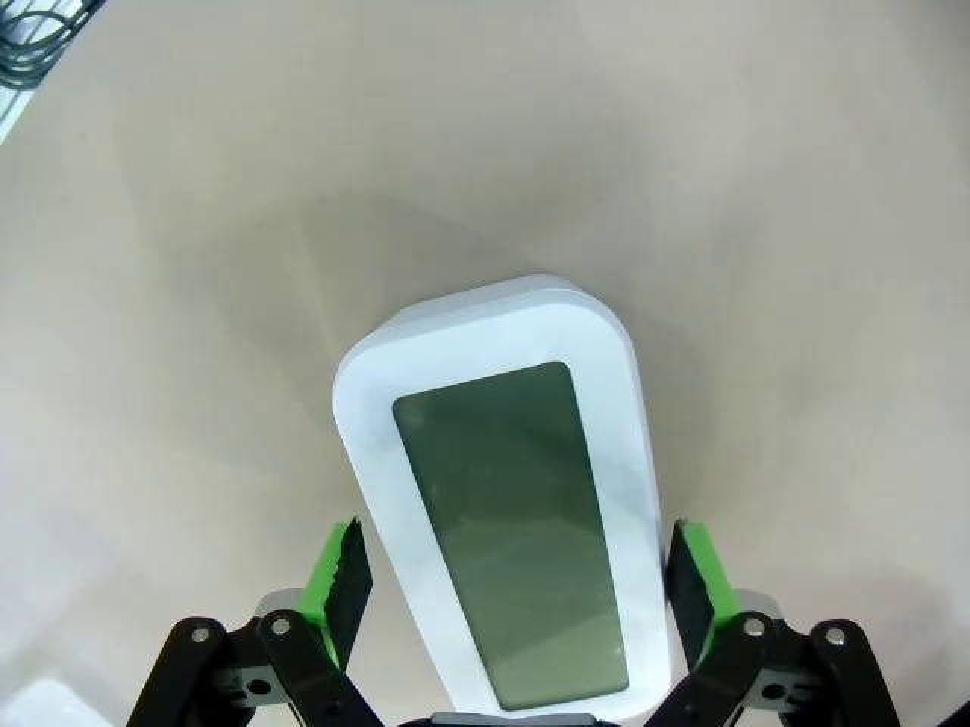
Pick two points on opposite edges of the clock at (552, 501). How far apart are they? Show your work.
Real size ≈ 6.1 cm
Opposite edges: (379, 534), (655, 482)
Size in the image = √((655 − 379)² + (534 − 482)²) = 281 px
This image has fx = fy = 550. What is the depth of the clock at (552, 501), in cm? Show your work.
Distance from the camera = focal length × real size ÷ size in the image = 550 × 6.1 ÷ 281 = 11.9 cm
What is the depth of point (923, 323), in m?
0.128
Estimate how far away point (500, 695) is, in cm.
14.8
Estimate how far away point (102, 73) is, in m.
0.129
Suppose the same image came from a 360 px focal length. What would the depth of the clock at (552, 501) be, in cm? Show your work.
Distance from the camera = focal length × real size ÷ size in the image = 360 × 6.1 ÷ 281 = 7.8 cm
